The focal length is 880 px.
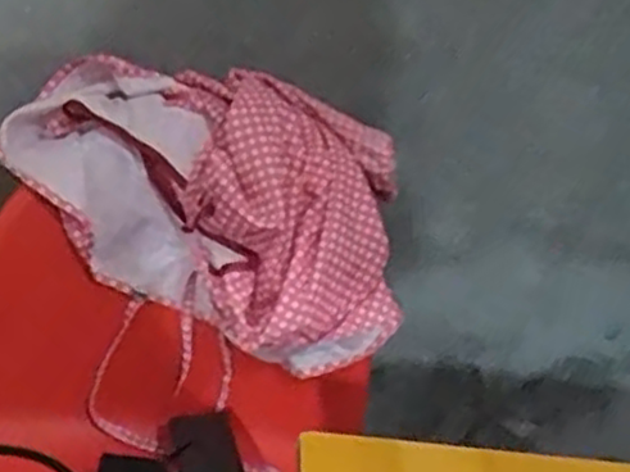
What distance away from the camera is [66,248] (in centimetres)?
67.1

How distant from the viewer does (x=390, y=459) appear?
481mm

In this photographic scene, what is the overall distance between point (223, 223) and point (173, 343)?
0.451 feet

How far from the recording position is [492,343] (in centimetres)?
91.9

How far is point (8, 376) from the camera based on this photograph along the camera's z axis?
0.71m

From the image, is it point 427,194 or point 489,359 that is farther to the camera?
point 489,359

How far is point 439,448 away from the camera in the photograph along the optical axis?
49.7cm

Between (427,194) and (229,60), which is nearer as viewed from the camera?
(229,60)

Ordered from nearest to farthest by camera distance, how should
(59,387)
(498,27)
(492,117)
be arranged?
(498,27), (59,387), (492,117)

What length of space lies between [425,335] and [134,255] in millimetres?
346

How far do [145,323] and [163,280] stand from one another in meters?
0.04

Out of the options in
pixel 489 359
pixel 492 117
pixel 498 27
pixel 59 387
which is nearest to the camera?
pixel 498 27

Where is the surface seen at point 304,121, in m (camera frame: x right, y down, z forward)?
(-0.008, -0.090, 0.687)

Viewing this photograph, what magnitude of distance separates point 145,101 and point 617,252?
0.50 metres

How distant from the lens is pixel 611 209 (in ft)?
2.83

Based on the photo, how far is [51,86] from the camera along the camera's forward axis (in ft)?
2.27

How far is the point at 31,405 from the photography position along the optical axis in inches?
28.35

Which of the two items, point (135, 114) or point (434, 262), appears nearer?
point (135, 114)

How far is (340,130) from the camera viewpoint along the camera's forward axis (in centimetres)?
69.5

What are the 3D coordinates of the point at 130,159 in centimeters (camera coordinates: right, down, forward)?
(-14.0, -5.8, 66.4)

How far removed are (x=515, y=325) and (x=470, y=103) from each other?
247 mm

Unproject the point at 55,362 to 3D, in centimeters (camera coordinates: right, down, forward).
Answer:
(-21.2, 10.3, 71.5)

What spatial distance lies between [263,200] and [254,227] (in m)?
0.02
